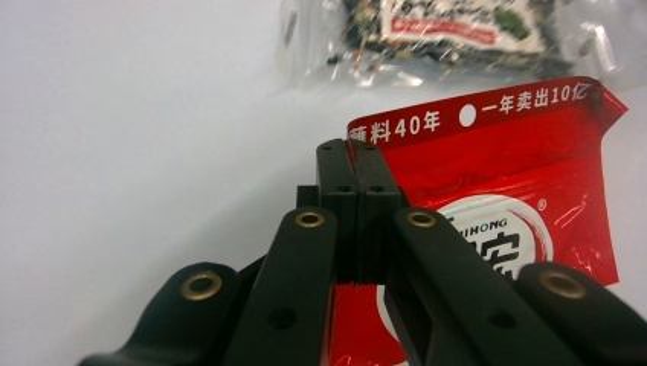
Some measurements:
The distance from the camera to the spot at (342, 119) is 21.9 cm.
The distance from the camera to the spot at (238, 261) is 17.6 cm.
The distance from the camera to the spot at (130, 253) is 17.2 cm.
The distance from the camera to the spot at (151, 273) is 17.0 cm.
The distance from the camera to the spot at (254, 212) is 18.8 cm.
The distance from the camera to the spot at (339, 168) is 10.1 cm.
